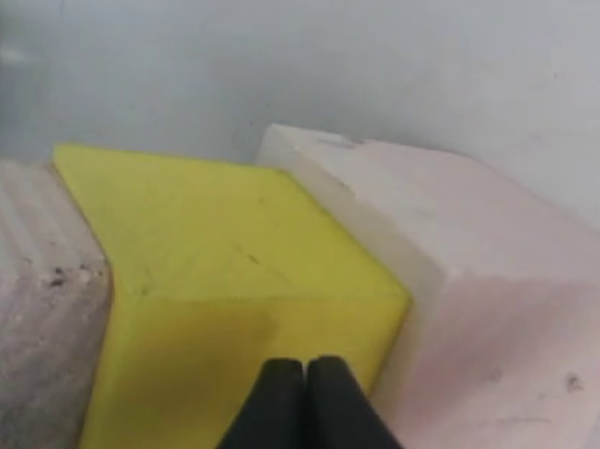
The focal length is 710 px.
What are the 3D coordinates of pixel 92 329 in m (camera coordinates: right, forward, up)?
(-0.035, 0.119, -0.018)

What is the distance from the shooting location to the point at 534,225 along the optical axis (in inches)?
7.34

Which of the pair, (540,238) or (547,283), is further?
(540,238)

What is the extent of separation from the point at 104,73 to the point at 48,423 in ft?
1.672

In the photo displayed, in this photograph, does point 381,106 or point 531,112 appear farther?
point 381,106

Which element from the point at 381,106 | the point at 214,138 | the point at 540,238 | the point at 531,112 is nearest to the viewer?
the point at 540,238

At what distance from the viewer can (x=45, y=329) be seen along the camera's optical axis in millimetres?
115

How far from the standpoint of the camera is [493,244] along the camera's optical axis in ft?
0.533

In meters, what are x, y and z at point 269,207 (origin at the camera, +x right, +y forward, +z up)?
(-0.007, 0.163, 0.004)

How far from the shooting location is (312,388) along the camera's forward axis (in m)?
0.104

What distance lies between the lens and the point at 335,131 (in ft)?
1.000

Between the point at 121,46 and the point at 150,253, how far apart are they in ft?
1.528

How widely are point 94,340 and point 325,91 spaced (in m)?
0.214

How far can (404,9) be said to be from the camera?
271 millimetres

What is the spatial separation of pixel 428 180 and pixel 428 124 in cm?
6.5

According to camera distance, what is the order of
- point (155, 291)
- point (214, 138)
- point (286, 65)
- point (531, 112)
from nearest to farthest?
point (155, 291)
point (531, 112)
point (286, 65)
point (214, 138)

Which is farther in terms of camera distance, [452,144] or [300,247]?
[452,144]

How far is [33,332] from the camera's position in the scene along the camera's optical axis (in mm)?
114

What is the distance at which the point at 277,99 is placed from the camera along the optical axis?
348 millimetres

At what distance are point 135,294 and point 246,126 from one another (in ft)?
0.877

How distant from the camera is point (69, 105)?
0.679 meters

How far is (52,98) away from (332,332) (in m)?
0.671

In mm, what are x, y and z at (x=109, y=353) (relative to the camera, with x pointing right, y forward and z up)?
(-32, 119, -22)
